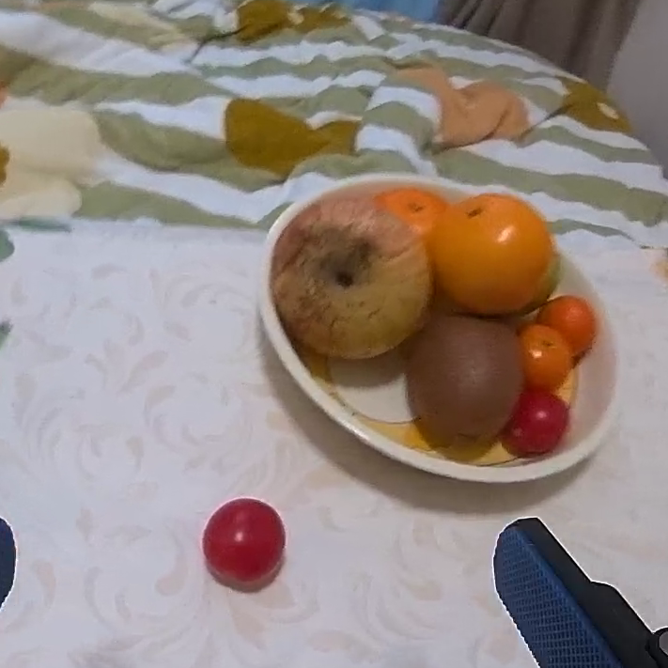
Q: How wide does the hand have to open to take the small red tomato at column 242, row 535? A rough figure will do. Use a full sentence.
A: To grasp the small red tomato at column 242, row 535, the gripper must open about 3 cm.
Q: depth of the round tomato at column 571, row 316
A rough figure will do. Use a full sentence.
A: Relative to the camera, the round tomato at column 571, row 316 sits at a depth of 27 cm.
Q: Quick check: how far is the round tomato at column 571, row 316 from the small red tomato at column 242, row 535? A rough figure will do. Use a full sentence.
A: distance from the round tomato at column 571, row 316 to the small red tomato at column 242, row 535 is roughly 20 cm
